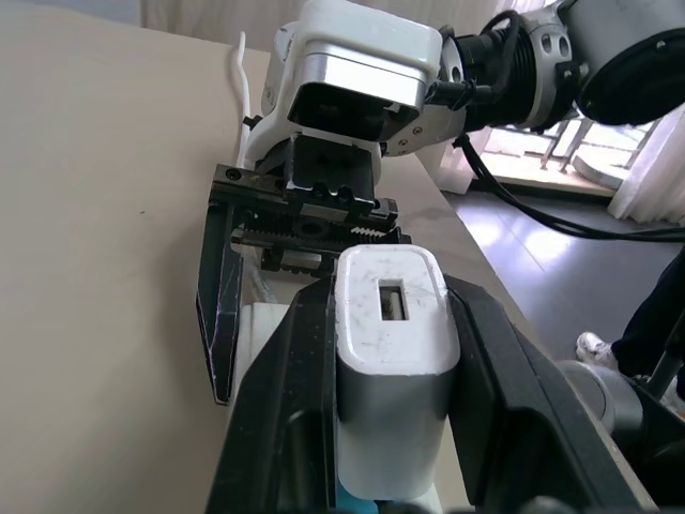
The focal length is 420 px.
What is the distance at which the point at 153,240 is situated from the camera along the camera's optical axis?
21.7 cm

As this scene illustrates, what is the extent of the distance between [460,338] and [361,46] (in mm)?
87

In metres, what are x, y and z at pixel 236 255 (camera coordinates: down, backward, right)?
(-0.001, -0.152, -0.038)

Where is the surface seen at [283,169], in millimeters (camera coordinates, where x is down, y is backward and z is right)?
(-36, -174, -24)

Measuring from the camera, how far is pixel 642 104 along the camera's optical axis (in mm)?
234

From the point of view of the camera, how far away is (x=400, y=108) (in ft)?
0.418

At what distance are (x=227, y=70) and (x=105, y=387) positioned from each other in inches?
15.42

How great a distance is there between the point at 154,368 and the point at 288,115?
0.108m

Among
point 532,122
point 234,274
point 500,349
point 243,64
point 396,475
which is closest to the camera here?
point 500,349

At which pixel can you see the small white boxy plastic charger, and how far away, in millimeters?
(387,344), 73 millimeters

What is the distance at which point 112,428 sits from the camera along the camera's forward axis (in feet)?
0.464

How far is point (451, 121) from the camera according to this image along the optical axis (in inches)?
9.83

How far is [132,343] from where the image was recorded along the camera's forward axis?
0.550 ft

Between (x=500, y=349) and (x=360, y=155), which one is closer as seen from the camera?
(x=500, y=349)

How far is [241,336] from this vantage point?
134 mm

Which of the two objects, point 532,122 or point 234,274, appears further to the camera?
point 532,122

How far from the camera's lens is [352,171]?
0.549 ft
